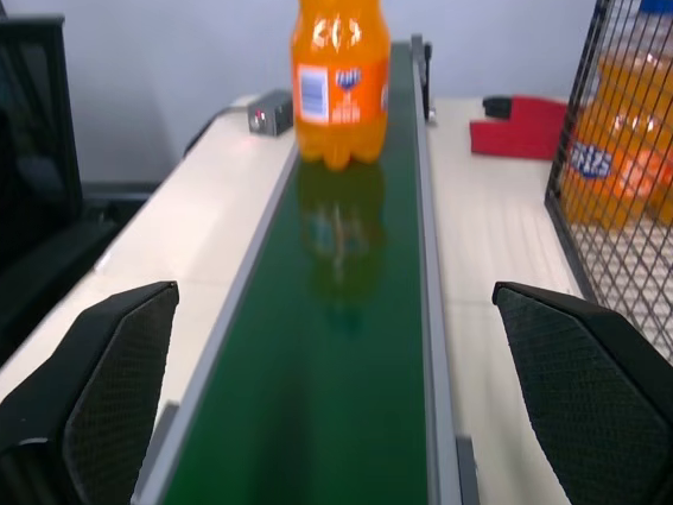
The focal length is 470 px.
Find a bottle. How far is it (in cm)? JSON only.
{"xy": [342, 38], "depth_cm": 28.0}
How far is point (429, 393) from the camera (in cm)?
16.3
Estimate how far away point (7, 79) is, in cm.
71.3
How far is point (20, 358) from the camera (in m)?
0.313
